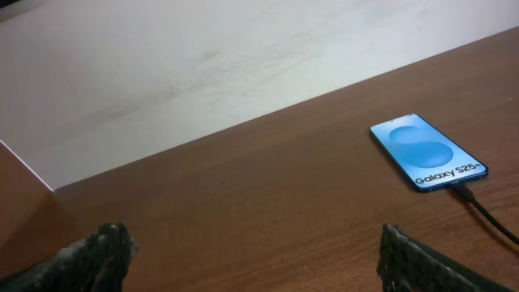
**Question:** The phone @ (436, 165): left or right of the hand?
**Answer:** Right.

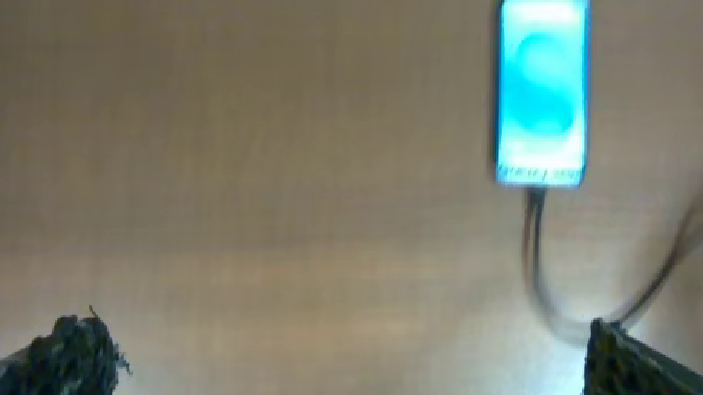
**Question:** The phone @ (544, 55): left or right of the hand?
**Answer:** Right.

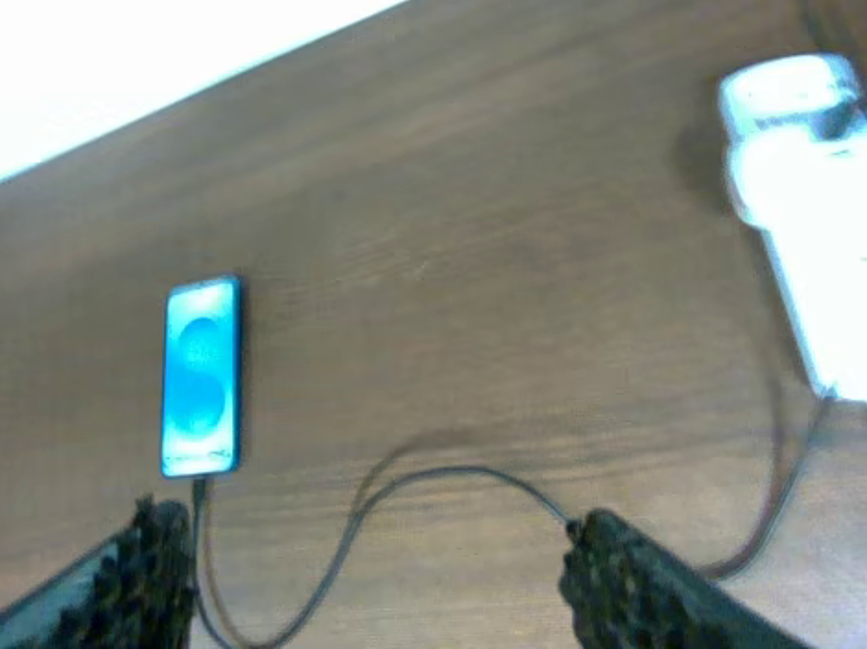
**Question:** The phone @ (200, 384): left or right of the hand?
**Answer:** Left.

